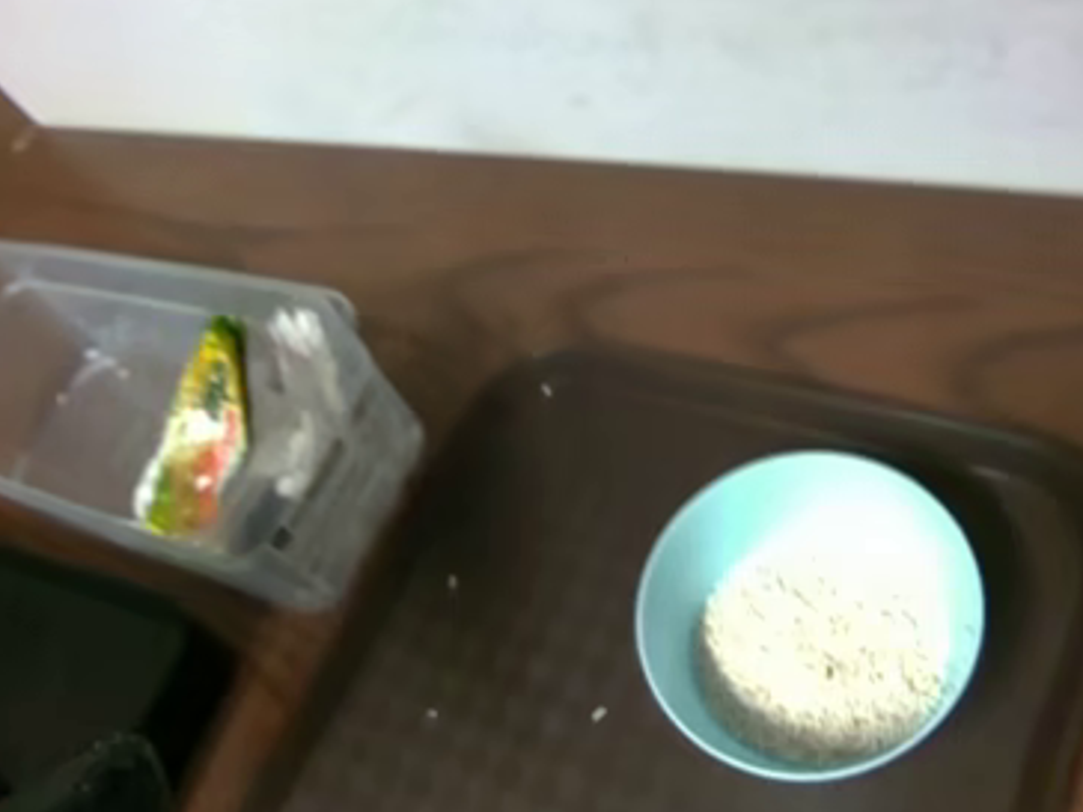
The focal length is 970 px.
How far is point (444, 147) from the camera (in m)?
0.61
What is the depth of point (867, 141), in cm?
46.6
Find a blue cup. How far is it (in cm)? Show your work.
Location: (828, 501)
Endpoints: (638, 617), (983, 617)
Span in the image = 983 - 638 = 345 px
Actual span ≈ 12.0 cm
Depth = focal length * actual span / span in the image = 970 * 12.0 / 345 = 33.7 cm
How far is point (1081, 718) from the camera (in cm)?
33.3
